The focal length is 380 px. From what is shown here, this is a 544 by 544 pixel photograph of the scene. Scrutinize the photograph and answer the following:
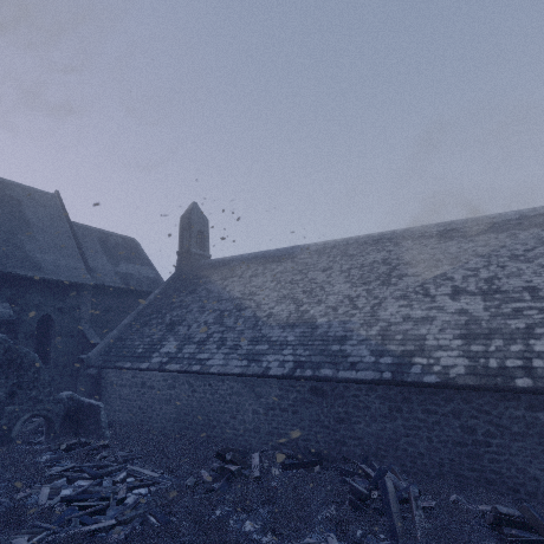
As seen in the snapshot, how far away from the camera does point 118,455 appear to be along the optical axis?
39.3 ft

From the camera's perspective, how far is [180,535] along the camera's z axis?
6.83 metres

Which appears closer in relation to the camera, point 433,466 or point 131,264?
point 433,466

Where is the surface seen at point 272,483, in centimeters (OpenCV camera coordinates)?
(0, 587, 1024)

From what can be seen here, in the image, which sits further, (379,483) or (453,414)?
(453,414)

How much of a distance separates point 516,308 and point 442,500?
585 centimetres

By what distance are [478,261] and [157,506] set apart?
12826 mm

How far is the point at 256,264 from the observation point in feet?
68.2

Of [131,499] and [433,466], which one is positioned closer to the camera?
[131,499]

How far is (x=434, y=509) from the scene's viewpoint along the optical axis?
800cm

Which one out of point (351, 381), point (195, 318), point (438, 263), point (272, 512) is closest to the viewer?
point (272, 512)

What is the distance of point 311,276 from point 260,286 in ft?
8.36

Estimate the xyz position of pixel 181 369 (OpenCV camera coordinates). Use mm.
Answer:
(-3661, 3968, 14897)

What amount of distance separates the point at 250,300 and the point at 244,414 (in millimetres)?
5626

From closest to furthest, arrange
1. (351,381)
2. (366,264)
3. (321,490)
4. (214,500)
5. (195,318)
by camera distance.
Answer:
(214,500) < (321,490) < (351,381) < (366,264) < (195,318)

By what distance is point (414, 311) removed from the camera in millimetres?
12785

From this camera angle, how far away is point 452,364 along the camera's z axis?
10.5 metres

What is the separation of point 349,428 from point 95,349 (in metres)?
13.6

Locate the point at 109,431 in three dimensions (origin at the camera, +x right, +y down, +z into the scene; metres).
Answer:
(-6.58, 6.46, 14.69)

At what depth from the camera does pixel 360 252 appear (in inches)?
701

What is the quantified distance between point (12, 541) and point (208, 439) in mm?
7745

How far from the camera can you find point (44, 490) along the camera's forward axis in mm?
9145

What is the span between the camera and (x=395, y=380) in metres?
10.7
